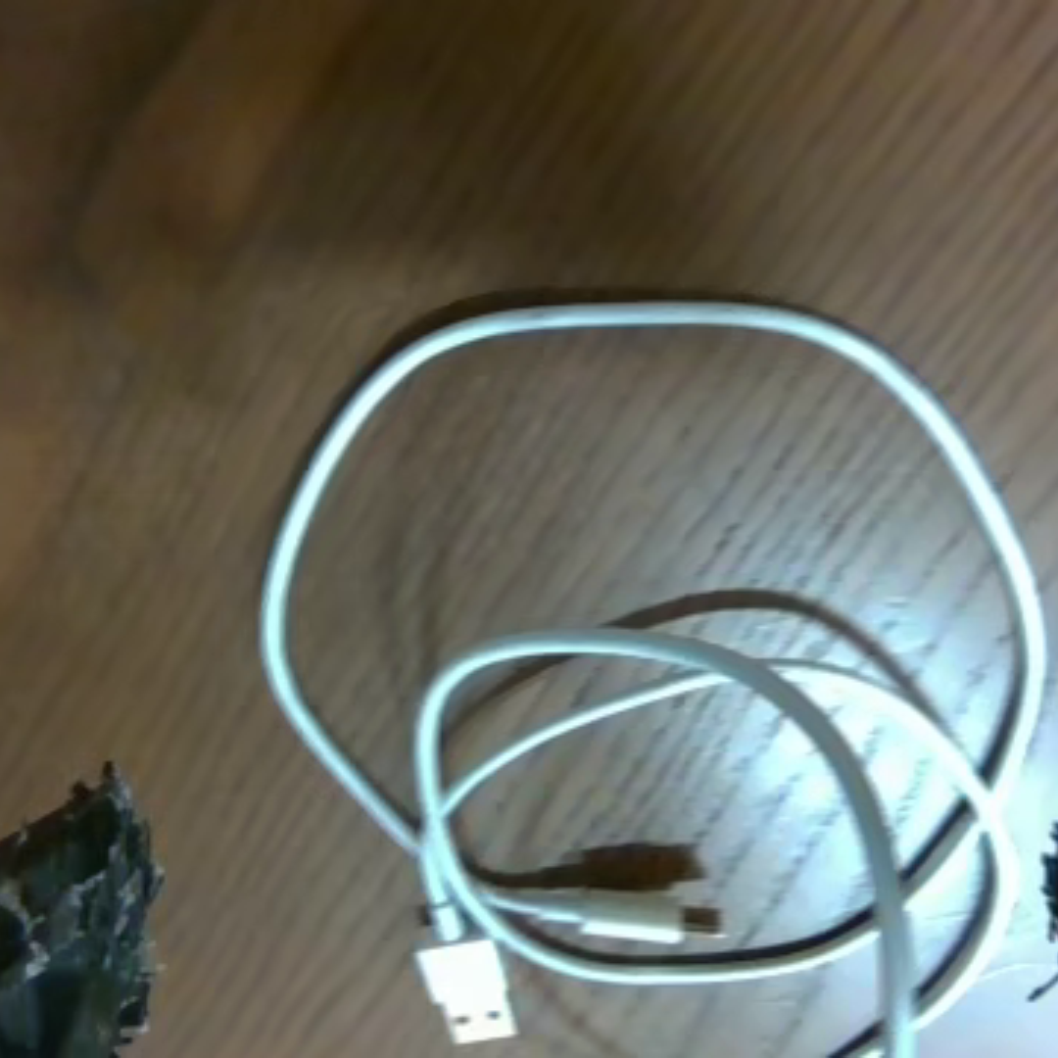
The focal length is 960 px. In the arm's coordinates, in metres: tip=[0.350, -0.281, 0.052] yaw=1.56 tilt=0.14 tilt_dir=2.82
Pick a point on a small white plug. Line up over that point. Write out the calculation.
Small white plug: at (462, 971)
Going straight down, the gripper lands at: (568, 635)
Offset right in the image ≈ -0.019 m
Offset up in the image ≈ -0.067 m
Image right, in the arm's axes = (cos(yaw), sin(yaw)) = (cos(1.56), sin(1.56)) = (0.011, 1.000)
Image up, in the arm's axes = (-sin(yaw), cos(yaw)) = (-1.000, 0.011)
Move = offset right × image right + offset up × image up = -0.019 × (0.011, 1.000) + (-0.067) × (-1.000, 0.011) = (0.067, -0.020) m
New position = tip + move = (0.350, -0.281) + (0.067, -0.020) = (0.417, -0.301) m
Distance to move = √(0.067² + (-0.020)²) = 0.070 m
Already lined up (within 0.02 m)? 0.070 ≥ 0.02, so no
